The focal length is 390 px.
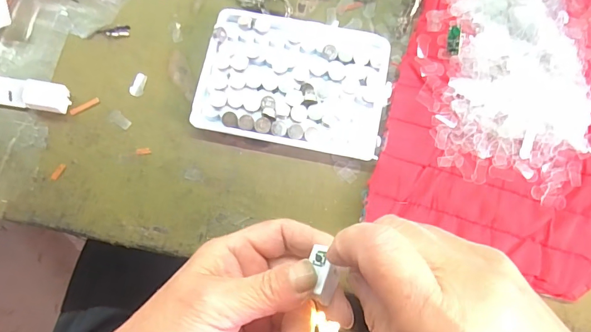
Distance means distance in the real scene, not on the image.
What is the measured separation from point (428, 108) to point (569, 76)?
10.4cm

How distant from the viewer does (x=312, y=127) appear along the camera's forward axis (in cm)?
27.0

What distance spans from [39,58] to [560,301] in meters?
0.407

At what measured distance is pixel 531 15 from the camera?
29.0 cm

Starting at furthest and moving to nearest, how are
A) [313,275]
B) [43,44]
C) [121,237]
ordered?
[43,44] > [121,237] > [313,275]

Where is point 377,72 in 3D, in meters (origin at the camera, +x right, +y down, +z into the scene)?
(0.060, -0.068, 0.283)

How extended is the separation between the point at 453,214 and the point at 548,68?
0.419ft

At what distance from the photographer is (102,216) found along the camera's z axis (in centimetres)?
26.5

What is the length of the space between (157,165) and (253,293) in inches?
5.26

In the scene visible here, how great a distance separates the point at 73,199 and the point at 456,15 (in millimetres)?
308

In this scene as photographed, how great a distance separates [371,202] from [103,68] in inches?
8.75

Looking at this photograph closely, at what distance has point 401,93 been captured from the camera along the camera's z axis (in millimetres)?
281

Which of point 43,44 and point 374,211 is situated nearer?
point 374,211

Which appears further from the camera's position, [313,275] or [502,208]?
[502,208]

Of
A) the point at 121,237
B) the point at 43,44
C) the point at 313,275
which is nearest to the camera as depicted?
the point at 313,275

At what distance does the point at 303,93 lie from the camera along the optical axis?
0.898 ft

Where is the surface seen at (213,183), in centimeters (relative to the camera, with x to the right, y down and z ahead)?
(-5.8, 1.2, 27.3)

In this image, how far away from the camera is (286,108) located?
271 mm

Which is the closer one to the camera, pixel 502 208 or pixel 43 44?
pixel 502 208

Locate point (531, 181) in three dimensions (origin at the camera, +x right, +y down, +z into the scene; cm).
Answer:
(16.3, 1.1, 27.2)

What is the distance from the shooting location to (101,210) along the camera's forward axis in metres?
0.266

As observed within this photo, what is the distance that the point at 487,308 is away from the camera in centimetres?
13.9

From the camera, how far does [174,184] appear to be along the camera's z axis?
0.272 meters
